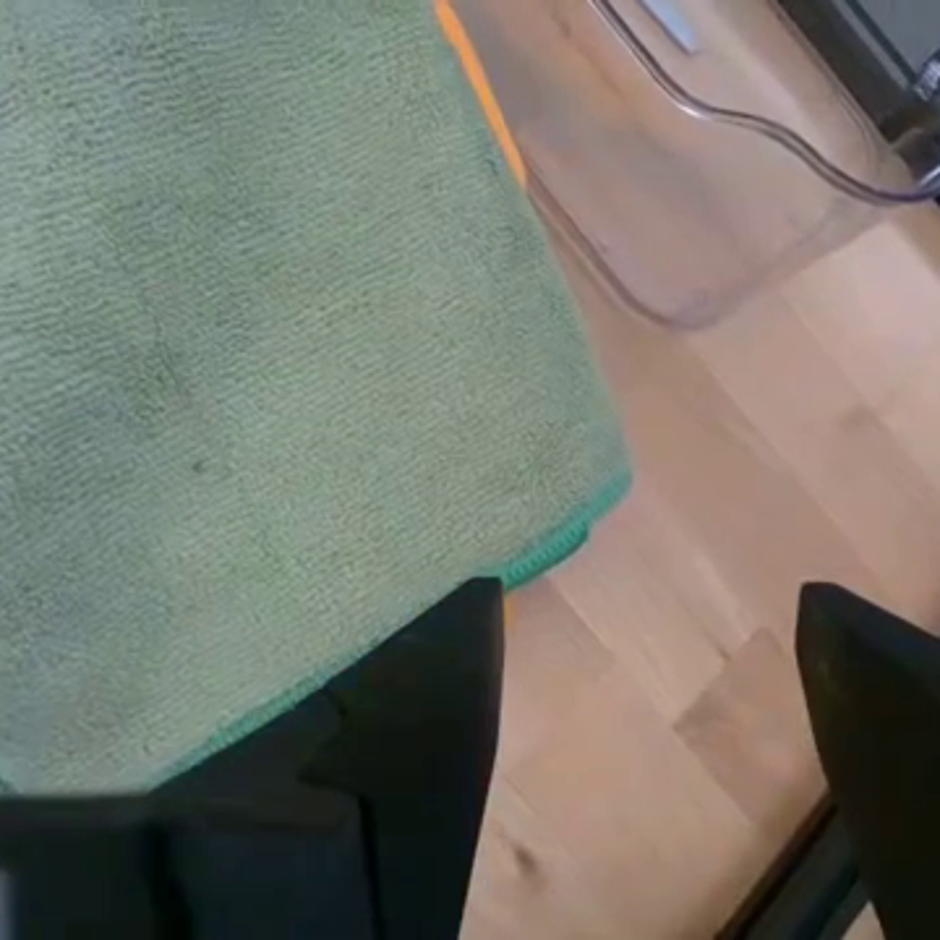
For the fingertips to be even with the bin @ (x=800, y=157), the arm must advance 10.6 inches.
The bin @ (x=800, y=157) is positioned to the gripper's right.
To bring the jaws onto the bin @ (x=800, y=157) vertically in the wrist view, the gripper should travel 2.0 inches up.
